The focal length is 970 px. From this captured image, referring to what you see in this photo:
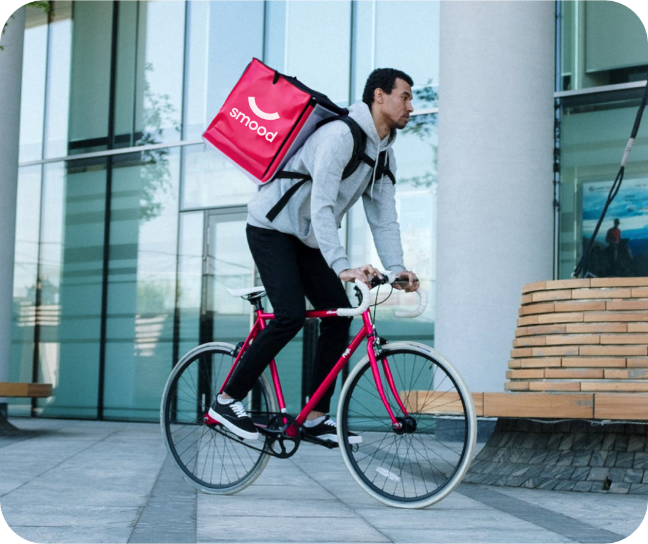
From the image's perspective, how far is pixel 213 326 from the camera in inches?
496

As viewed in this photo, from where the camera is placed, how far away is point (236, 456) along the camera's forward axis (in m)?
4.75

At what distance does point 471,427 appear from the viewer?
144 inches

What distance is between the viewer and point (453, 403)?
4051mm

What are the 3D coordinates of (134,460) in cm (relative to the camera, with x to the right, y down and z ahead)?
(-130, 129, 663)

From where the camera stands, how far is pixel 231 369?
450cm

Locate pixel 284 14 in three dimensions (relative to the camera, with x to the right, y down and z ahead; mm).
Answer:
(-506, -3303, 12391)

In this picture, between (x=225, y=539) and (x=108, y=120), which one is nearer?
(x=225, y=539)

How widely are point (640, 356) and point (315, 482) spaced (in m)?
1.82

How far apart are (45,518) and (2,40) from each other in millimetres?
8942

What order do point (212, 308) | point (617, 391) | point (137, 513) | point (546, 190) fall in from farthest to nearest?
point (212, 308)
point (546, 190)
point (617, 391)
point (137, 513)

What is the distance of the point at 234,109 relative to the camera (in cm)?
442

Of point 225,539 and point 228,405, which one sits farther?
point 228,405

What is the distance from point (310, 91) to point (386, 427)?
148 centimetres

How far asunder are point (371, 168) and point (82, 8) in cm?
1108

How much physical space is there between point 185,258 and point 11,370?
11.4 feet

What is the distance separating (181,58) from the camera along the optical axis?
43.3ft

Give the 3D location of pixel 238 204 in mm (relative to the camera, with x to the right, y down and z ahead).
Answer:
(-1108, -875, 12453)

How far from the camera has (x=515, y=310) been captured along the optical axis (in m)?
8.24

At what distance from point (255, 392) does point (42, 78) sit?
11132mm

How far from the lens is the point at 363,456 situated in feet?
13.3

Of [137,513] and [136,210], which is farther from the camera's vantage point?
[136,210]

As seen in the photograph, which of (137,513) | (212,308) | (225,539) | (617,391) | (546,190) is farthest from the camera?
(212,308)
